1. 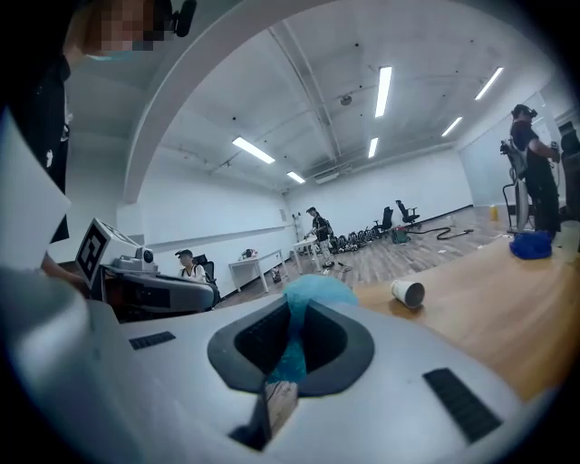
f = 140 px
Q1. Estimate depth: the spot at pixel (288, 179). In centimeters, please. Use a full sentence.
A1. The depth at the spot at pixel (288, 179) is 559 cm.

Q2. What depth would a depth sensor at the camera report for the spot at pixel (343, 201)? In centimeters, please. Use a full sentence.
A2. From the lens, the spot at pixel (343, 201) is about 545 cm away.

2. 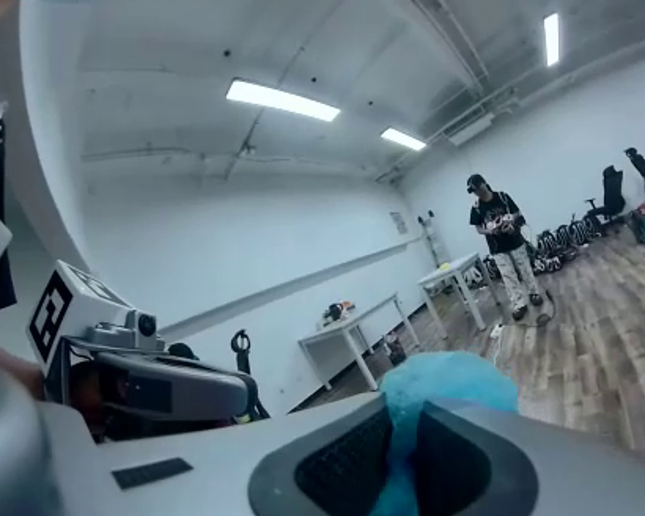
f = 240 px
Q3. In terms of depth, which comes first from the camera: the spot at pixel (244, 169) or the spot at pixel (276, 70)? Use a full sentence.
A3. Measured from the camera, the closer of the spot at pixel (244, 169) and the spot at pixel (276, 70) is the spot at pixel (276, 70).

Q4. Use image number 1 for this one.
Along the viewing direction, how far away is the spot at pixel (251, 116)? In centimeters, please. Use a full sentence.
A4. The estimated depth of the spot at pixel (251, 116) from the camera is 218 cm.

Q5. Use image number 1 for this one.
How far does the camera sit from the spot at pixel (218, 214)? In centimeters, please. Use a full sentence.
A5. Seen from the camera, the spot at pixel (218, 214) lies at a depth of 311 cm.

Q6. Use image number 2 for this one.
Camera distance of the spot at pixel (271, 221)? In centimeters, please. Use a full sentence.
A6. The image puts the spot at pixel (271, 221) at a depth of 336 cm.

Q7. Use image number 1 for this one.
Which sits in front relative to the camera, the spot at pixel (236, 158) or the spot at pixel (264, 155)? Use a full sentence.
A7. From the camera's viewpoint, the closer of the spot at pixel (236, 158) and the spot at pixel (264, 155) is the spot at pixel (264, 155).

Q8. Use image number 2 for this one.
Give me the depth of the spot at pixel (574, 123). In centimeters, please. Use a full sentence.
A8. The camera is separated from the spot at pixel (574, 123) by 230 cm.

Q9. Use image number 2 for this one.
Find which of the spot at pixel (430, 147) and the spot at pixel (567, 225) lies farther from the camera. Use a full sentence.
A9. Between the spot at pixel (430, 147) and the spot at pixel (567, 225), the more distant from the lens is the spot at pixel (430, 147).

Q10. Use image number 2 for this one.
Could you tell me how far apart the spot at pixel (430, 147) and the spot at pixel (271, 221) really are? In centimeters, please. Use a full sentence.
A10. As the crow flies, the spot at pixel (430, 147) to the spot at pixel (271, 221) is 385 cm.

